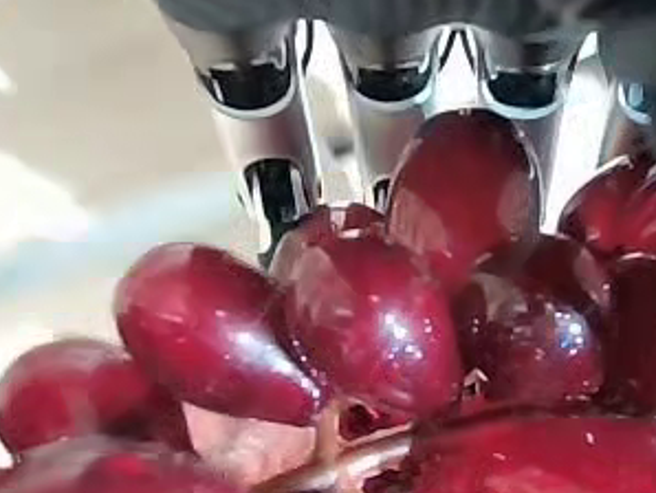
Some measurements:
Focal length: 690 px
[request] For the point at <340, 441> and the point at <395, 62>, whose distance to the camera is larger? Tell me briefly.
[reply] The point at <395, 62> is further.
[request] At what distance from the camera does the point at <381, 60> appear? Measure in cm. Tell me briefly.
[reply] Close to 11.3 cm.
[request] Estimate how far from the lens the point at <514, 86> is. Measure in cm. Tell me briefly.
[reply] Estimated at 11.6 cm.
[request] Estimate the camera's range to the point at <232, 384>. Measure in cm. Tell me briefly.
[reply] Somewhere near 7.7 cm.
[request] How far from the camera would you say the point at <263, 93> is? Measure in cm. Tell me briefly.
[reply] The point at <263, 93> sits about 12.4 cm away.
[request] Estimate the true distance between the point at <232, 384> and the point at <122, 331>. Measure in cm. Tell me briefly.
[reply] That's roughly 1.3 cm.
